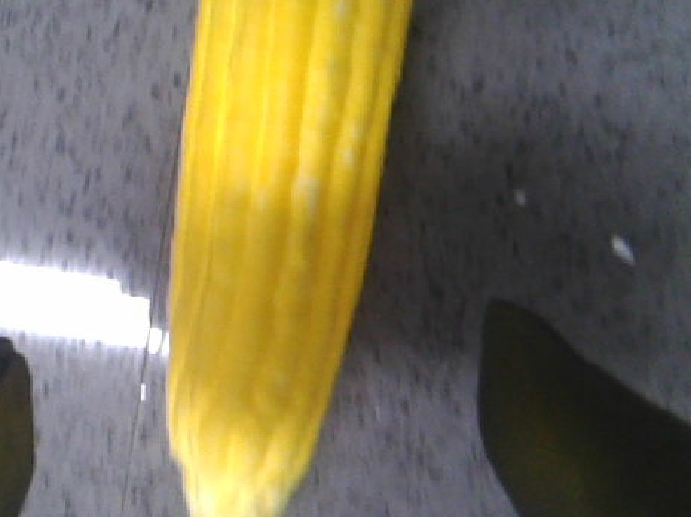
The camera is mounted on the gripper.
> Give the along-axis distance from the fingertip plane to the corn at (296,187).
50 millimetres.
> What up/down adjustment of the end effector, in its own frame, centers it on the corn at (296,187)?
Up: 15 millimetres.
